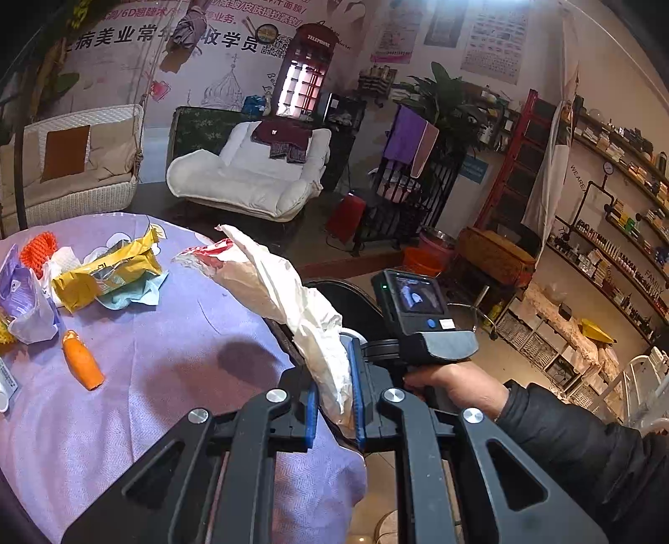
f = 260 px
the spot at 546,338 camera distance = 1.35 m
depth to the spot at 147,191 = 1.65 m
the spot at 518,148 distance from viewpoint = 1.35 m
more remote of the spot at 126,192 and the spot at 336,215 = the spot at 336,215
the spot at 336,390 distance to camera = 0.09 m
